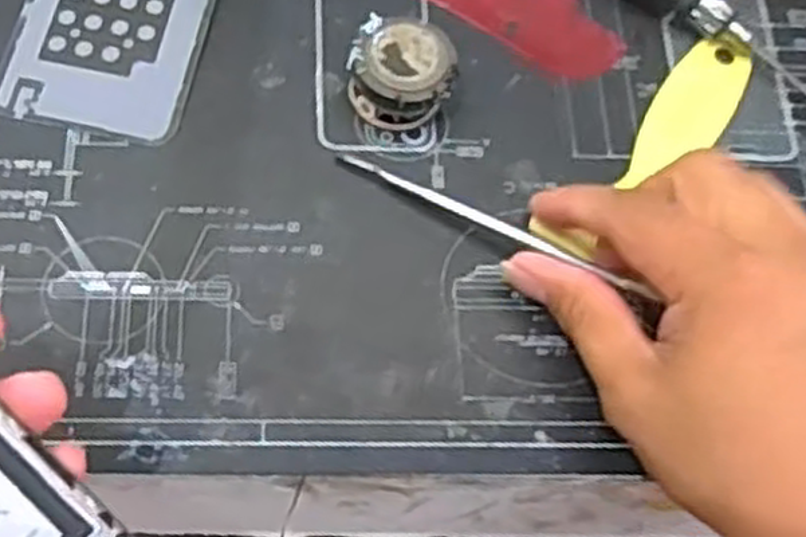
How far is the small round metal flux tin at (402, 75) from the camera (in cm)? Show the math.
Endpoints: (402, 17), (402, 133)
Actual size ≈ 4.5 cm
Size in the image = 133 − 17 = 116 px
Focal length ≈ 960 px
Distance = focal length × actual size / size in the image = 960 × 4.5 / 116 = 37.2 cm
